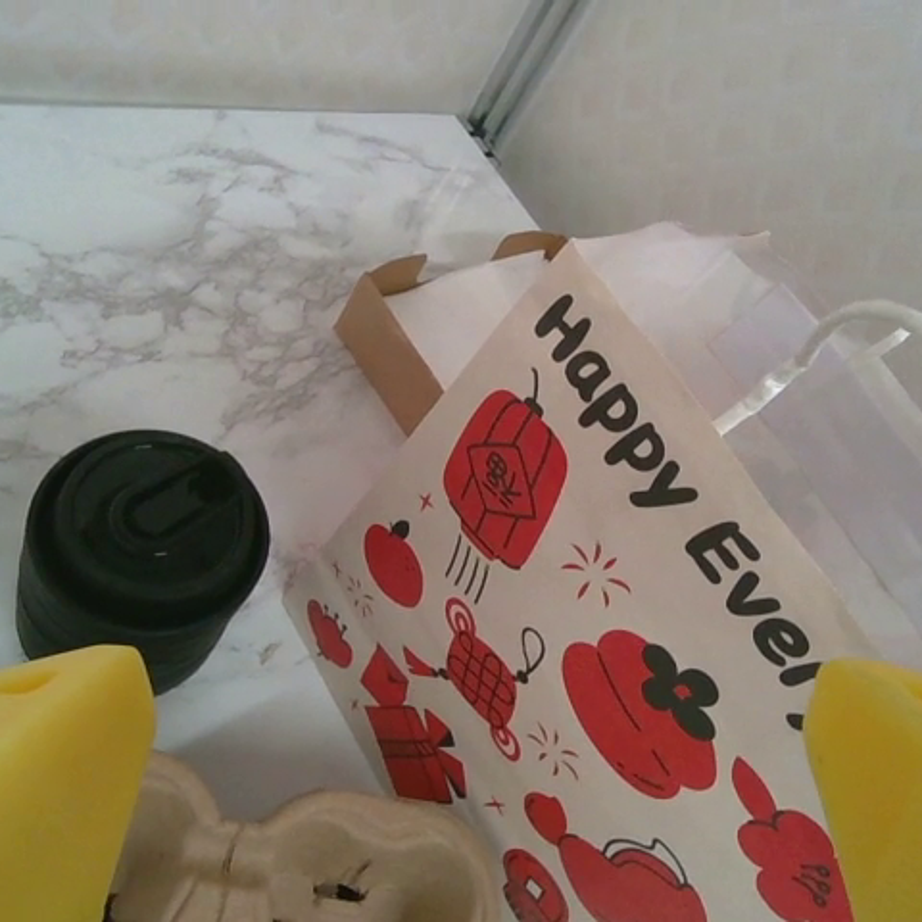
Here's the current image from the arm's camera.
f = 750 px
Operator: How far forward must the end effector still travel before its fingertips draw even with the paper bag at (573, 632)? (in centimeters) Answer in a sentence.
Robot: The forward offset of the paper bag at (573, 632) from the gripper's fingertips along the approach axis is 11.5 centimetres.
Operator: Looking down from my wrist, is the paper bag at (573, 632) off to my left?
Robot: No
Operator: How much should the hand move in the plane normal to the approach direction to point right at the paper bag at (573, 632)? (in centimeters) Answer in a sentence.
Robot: The sideways and vertical offset from the gripper's axis to the paper bag at (573, 632) is 2.9 centimetres right and 9.5 centimetres down.
